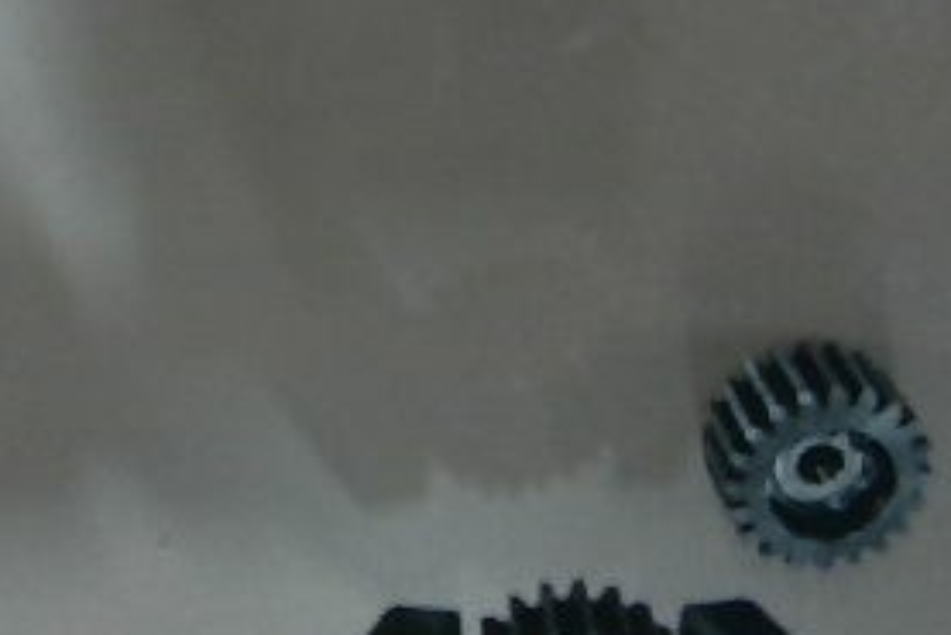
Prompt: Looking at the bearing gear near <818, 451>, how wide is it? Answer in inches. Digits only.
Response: 0.8

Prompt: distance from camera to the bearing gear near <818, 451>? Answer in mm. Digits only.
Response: 166

